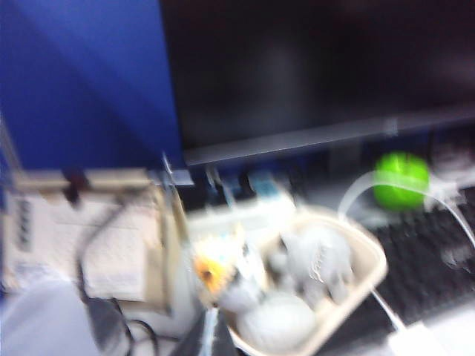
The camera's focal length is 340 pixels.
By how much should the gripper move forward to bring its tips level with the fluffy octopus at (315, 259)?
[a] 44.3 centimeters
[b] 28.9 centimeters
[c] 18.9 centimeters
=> c
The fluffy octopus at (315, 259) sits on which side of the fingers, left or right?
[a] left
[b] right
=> b
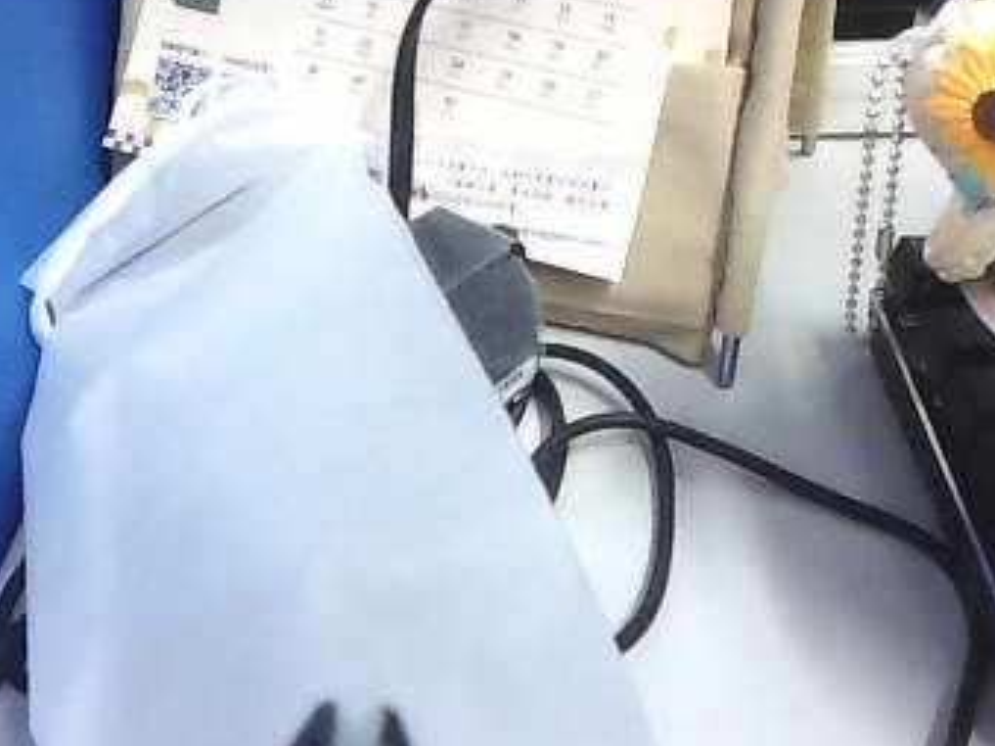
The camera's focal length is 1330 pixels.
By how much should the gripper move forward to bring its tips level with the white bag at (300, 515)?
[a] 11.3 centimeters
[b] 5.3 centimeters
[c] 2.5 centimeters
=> a
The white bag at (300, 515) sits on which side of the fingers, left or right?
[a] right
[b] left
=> b
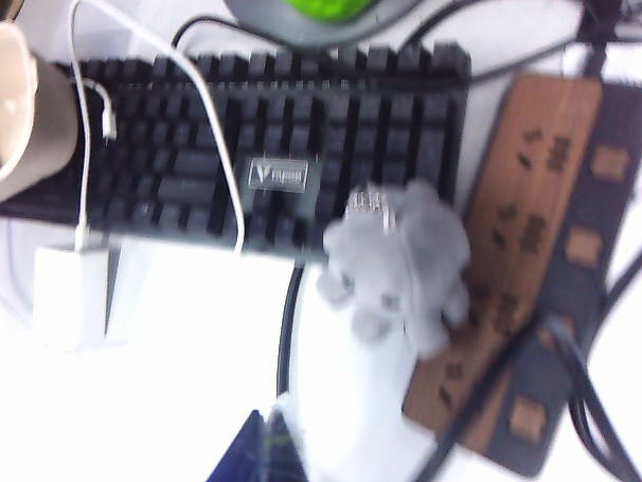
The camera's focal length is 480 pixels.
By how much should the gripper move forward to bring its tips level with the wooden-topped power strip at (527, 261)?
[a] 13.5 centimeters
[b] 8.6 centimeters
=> a
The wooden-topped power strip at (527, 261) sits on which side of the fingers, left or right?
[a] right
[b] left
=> a
